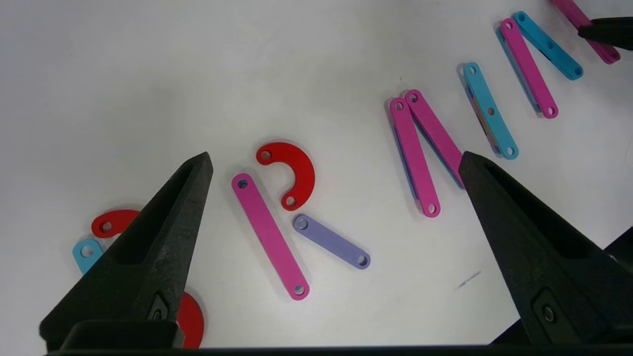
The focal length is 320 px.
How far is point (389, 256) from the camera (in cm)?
33.0
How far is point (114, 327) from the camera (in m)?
0.060
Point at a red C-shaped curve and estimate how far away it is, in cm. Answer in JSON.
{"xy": [282, 152], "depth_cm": 30.9}
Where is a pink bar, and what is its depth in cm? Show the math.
Pixel: (249, 197)
Edges: (237, 174), (303, 298)
Size in pixels = √((303 - 237)² + (298 - 174)²) = 140 px
True size ≈ 13.1 cm
Depth = focal length · true size / size in pixels = 320 · 13.1 / 140 = 29.9 cm
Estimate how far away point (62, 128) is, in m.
0.275
